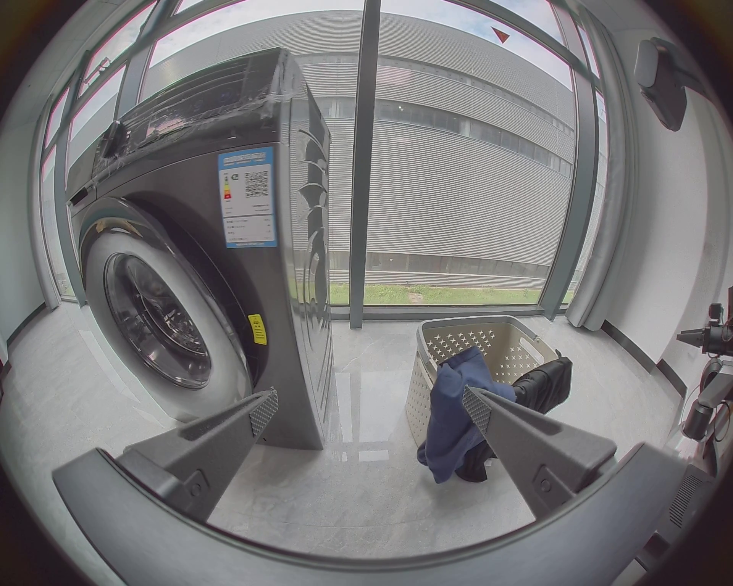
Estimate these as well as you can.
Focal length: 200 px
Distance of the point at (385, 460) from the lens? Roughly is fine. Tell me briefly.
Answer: It's 48 cm away.
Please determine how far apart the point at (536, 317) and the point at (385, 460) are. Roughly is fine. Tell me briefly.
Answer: I'd say 148 cm.
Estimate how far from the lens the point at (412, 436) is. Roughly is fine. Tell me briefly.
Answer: 55 cm, roughly.
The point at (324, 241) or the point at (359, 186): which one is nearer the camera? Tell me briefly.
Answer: The point at (324, 241), by the look of it.
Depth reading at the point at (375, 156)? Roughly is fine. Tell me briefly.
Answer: Its depth is about 83 cm.
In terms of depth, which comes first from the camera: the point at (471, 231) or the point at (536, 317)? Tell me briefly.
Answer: The point at (471, 231) is in front.
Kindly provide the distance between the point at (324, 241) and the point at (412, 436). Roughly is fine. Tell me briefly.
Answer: Roughly 65 cm.
